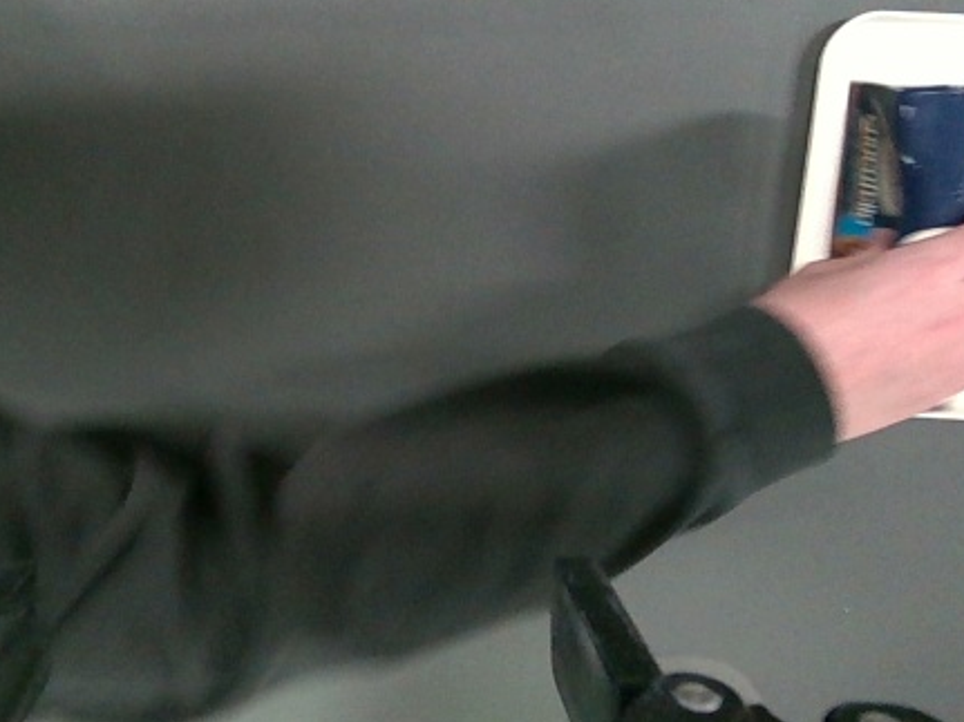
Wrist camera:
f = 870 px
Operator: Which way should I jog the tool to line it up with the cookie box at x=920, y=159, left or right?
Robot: I'm going with right.
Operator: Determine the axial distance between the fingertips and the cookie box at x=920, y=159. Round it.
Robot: 0.25 metres ahead.
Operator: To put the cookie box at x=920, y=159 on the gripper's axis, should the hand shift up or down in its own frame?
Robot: It's up.
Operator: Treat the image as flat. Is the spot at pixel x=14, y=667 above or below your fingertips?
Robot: The spot at pixel x=14, y=667 appears below the fingertips in the image.
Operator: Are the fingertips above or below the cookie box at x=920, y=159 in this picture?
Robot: In the picture, the fingertips are below the cookie box at x=920, y=159.
